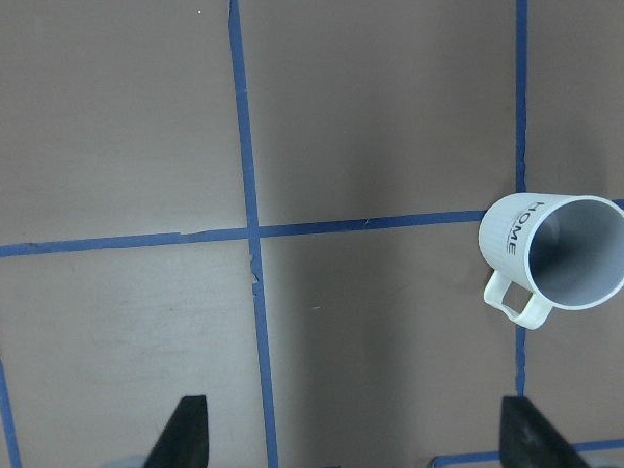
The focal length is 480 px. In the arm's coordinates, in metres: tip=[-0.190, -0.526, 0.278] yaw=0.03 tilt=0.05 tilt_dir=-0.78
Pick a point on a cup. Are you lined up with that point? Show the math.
Cup: at (567, 248)
Spot straight below the gripper: (317, 257)
Error right in the image ≈ 0.213 m
Error up in the image ≈ 0.009 m
Image right, in the arm's axes = (cos(yaw), sin(yaw)) = (cos(0.03), sin(0.03)) = (1.000, 0.030)
Image up, in the arm's axes = (-sin(yaw), cos(yaw)) = (-0.030, 1.000)
Move = error right * image right + error up * image up = 0.213 * (1.000, 0.030) + 0.009 * (-0.030, 1.000) = (0.213, 0.015) m
Goal = tip + move = (-0.190, -0.526) + (0.213, 0.015) = (0.023, -0.511) m
Length of the move = sqrt(0.213^2 + 0.015^2) = 0.214 m
Lined up (within 0.02 m)? 0.214 >= 0.02, so no
